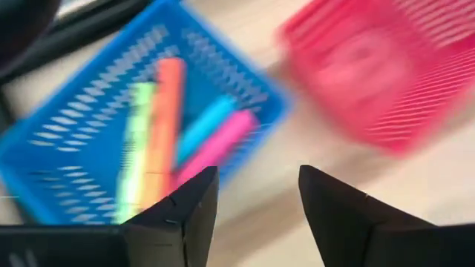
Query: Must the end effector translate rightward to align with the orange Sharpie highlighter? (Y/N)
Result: N
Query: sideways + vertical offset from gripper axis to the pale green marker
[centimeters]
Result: 8.3 to the left; 0.3 up
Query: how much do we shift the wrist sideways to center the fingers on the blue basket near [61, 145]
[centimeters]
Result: 14.2 to the left
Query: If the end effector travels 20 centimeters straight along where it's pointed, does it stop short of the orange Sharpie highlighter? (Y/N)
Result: N
